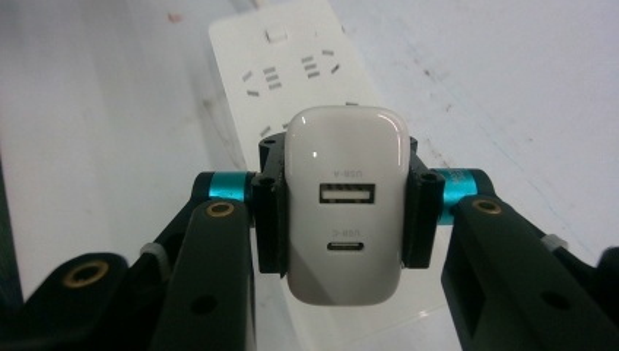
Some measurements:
farther of the power strip at (291, 69) and the white plug adapter at (346, 141) = The power strip.
breadth of the white plug adapter at (346, 141) = 0.033 meters.
approx. length of the white plug adapter at (346, 141) = 0.060 meters.
